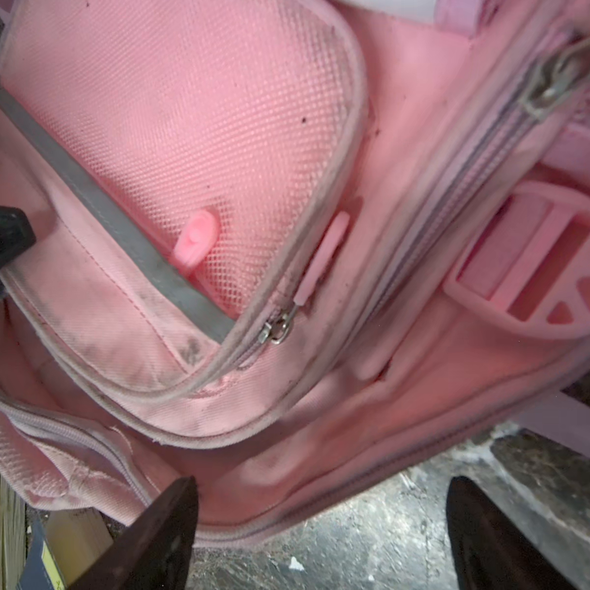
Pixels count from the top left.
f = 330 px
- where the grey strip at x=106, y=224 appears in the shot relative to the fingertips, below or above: above
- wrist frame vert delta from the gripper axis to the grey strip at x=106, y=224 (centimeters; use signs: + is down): -6
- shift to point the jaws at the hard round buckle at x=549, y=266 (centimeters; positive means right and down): (6, -6)
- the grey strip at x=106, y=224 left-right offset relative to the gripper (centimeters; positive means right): -8
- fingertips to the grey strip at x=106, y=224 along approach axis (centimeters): 7
